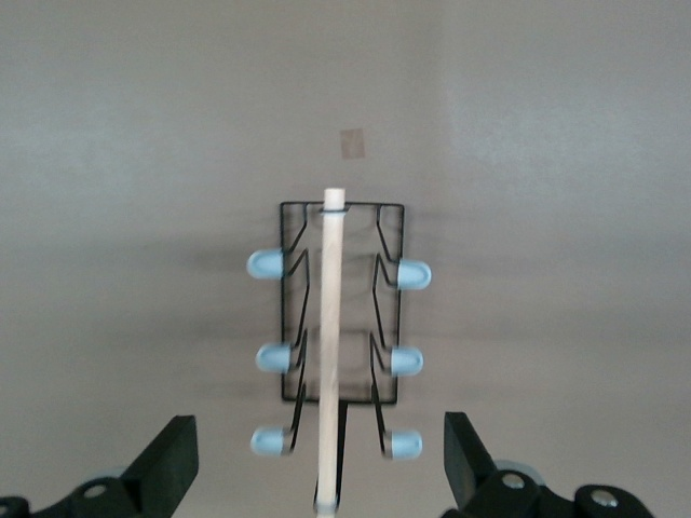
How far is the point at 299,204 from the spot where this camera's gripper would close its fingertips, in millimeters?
311

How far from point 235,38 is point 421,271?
0.310 meters

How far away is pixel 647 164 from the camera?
0.429 metres

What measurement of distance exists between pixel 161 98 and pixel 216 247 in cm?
16.4

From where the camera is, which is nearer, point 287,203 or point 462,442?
point 462,442

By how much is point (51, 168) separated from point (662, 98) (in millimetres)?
640

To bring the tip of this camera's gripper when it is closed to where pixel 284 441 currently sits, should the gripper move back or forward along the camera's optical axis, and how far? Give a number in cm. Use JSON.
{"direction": "forward", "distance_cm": 16.9}

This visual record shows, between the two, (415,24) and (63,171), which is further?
(63,171)

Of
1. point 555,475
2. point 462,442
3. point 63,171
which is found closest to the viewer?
point 462,442

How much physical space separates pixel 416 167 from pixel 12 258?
45.7 cm

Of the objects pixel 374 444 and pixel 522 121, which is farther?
pixel 374 444

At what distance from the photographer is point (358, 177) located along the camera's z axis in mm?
440

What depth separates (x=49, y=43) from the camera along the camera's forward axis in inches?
16.77

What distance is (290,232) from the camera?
452 millimetres

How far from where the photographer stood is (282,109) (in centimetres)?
43.1

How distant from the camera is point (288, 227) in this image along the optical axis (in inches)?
17.74

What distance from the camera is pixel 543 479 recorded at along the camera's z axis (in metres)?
0.490

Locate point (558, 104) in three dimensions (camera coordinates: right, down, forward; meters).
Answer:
(0.213, -0.162, 0.422)

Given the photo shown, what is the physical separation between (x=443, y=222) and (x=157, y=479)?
0.376m

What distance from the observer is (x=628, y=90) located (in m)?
0.418

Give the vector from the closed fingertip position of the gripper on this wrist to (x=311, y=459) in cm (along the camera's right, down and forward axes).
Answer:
(-3.4, 17.0, 33.0)

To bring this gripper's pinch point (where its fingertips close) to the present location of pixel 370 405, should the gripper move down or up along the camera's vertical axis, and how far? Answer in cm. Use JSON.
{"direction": "down", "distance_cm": 10.1}

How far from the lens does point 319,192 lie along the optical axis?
1.455 ft

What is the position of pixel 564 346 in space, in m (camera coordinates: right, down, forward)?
(0.240, 0.093, 0.463)

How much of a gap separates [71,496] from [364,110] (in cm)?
39.9

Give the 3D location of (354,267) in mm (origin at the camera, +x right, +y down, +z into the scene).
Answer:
(6, 4, 456)

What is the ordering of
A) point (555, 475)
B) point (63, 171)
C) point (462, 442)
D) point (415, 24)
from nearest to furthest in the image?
1. point (462, 442)
2. point (415, 24)
3. point (63, 171)
4. point (555, 475)
